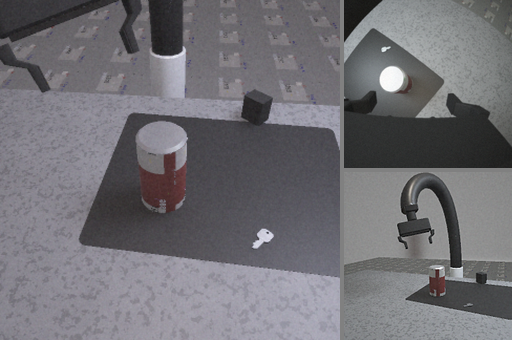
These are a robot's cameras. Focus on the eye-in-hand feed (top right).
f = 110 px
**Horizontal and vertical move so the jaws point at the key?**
You'd go 10.5 centimeters to the left and 6.8 centimeters up.

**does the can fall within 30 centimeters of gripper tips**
yes

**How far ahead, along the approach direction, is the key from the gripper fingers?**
Roughly 27.7 centimeters ahead of the tips.

